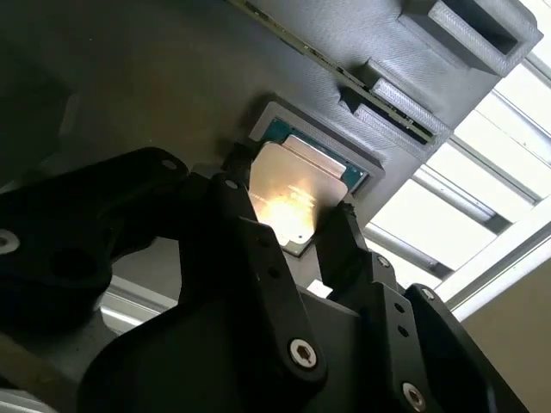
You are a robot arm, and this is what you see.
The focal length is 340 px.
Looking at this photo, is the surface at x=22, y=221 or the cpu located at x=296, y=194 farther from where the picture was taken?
cpu located at x=296, y=194
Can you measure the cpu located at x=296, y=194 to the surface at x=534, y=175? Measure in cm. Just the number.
12.0
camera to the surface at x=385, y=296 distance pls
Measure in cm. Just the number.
9.5
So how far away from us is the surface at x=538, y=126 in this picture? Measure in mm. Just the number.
152
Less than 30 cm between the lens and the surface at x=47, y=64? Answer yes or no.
yes
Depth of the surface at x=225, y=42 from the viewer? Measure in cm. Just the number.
12.9
